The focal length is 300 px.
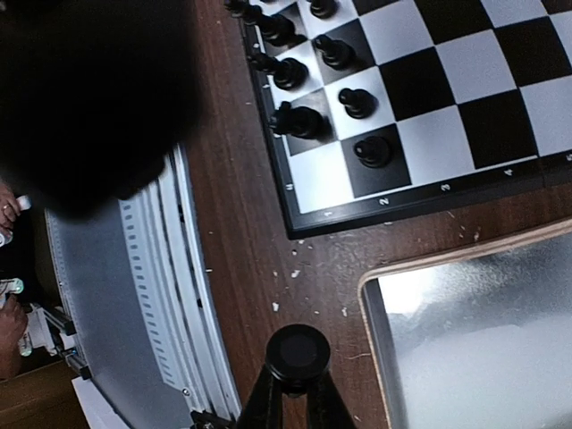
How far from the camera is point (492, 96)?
4.36 inches

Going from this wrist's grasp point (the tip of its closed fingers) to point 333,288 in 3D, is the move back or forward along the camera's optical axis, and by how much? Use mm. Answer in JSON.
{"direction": "forward", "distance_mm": 92}

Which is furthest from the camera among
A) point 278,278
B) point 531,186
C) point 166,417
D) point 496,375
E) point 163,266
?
point 166,417

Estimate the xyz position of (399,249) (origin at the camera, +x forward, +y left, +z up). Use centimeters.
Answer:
(16.0, -6.0, -2.1)

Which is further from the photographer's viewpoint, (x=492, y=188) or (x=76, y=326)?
(x=76, y=326)

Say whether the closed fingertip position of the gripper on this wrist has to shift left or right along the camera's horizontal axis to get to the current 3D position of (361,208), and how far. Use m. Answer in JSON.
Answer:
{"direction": "right", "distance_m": 0.034}

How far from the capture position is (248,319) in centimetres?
22.7

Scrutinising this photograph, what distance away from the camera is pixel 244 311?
22.8 centimetres

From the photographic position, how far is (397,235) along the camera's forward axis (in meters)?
0.160

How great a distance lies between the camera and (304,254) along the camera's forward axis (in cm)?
19.3

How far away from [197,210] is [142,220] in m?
0.086

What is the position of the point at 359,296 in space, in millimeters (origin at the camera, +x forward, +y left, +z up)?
(167, -40, -48)

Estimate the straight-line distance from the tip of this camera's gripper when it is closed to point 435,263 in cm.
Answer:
9.5

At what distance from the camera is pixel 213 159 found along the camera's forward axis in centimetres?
22.7

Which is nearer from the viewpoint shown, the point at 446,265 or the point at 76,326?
the point at 446,265

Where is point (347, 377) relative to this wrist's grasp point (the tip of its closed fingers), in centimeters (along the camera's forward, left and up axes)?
(9.3, -3.7, -5.9)

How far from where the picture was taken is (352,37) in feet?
0.465

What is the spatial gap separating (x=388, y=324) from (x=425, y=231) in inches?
2.36

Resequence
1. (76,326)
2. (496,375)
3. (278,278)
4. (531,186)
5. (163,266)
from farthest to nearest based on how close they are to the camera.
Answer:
(76,326) → (163,266) → (278,278) → (496,375) → (531,186)

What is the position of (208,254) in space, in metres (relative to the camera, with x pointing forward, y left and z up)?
(0.242, 0.067, -0.034)

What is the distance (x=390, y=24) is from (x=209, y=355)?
0.966 ft

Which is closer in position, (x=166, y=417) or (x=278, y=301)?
(x=278, y=301)

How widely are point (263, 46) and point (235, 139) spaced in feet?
0.231

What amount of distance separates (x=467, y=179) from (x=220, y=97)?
0.180 meters

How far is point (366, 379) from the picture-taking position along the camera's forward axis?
0.581 ft

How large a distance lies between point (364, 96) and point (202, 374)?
0.286 metres

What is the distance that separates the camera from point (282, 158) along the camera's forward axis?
17.4 cm
